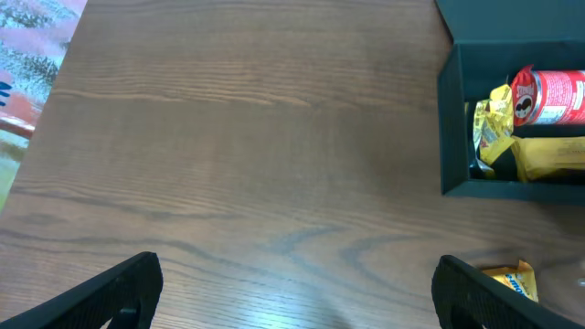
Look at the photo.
### To reach the yellow snack packet located at column 547, row 155 from the image centre, should the gripper move towards or away from the image's right edge?
towards

### To shove the box located at column 510, row 33 toward the middle of the image, which side of it do you press on, left or right?
right

